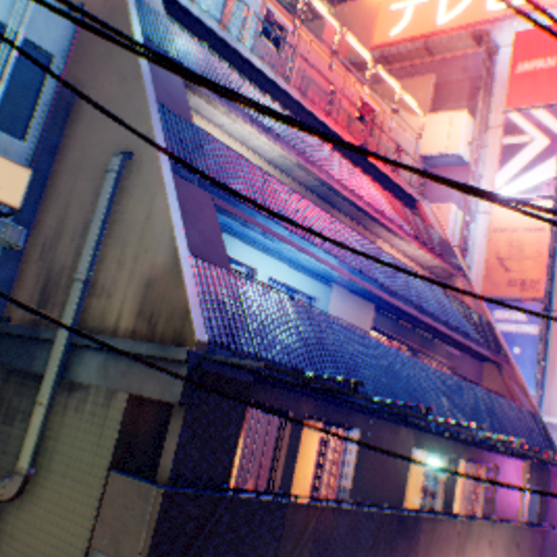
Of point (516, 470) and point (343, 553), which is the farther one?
point (516, 470)

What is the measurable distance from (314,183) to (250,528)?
11.5m

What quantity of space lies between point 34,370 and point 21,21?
5.94m

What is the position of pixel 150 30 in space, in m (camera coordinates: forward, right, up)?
(14.35, -2.87, 5.60)

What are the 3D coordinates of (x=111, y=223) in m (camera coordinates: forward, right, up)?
(11.83, -3.02, 1.05)

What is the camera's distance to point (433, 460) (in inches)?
753

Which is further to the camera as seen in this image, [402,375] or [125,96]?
[402,375]

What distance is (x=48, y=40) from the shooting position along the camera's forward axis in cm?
1073

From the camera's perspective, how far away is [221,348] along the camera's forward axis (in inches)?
401

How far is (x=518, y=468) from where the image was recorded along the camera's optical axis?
76.1ft

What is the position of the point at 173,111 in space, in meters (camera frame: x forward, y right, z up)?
(13.23, -2.15, 3.46)

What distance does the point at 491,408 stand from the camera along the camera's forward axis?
64.8 feet

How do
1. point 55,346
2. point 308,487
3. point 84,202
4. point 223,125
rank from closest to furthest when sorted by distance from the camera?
point 55,346, point 84,202, point 308,487, point 223,125

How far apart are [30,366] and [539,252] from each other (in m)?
22.5

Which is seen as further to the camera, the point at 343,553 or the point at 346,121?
the point at 346,121

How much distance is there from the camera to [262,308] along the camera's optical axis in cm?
1188

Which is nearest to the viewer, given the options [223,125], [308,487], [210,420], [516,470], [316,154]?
[210,420]

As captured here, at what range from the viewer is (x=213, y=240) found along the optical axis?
38.7ft

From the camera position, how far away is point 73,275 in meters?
12.0

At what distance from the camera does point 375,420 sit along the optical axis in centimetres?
1600

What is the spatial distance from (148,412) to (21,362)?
303cm

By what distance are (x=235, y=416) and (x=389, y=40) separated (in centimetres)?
3251

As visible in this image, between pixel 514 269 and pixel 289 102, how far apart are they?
13010 mm
